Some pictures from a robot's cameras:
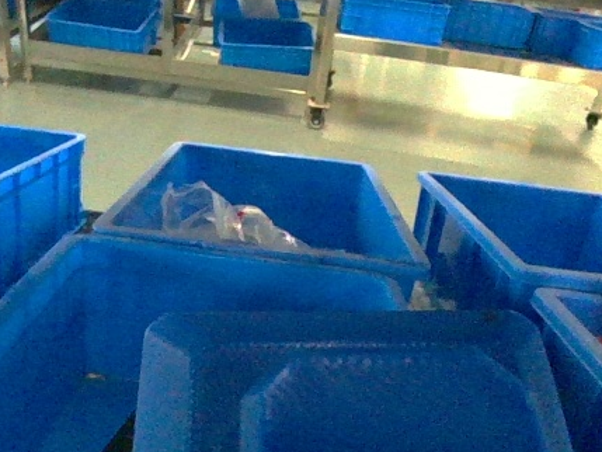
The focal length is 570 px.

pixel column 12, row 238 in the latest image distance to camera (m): 0.741
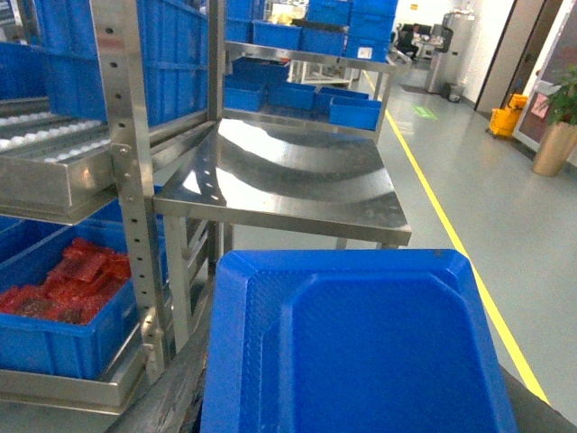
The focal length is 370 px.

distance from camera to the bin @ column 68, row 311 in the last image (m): 0.923
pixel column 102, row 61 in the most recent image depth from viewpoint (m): 0.581
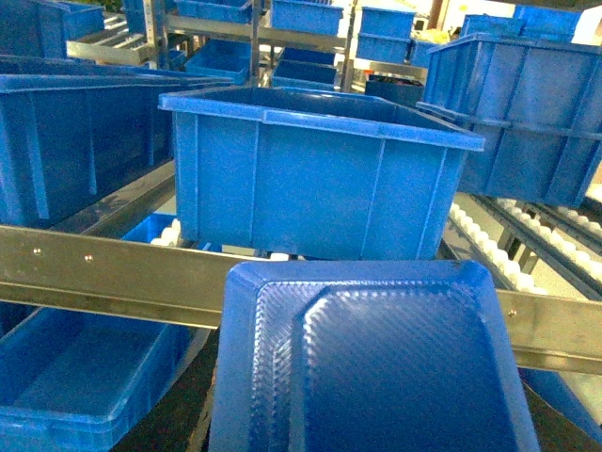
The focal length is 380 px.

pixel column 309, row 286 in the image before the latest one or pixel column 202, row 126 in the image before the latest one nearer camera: pixel column 309, row 286 in the image before the latest one
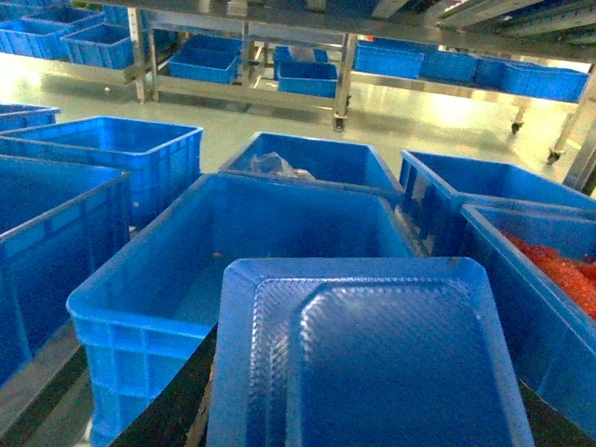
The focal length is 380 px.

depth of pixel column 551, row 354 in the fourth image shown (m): 0.388
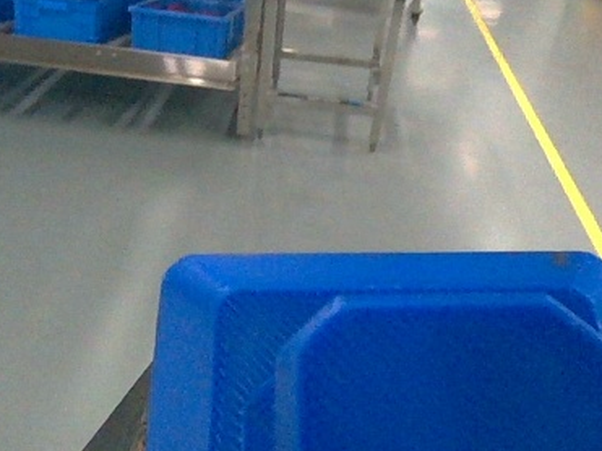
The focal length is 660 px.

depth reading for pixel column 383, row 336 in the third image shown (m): 0.067
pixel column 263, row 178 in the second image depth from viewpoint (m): 0.902
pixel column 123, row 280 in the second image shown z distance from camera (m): 1.109
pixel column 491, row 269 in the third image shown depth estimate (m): 0.527
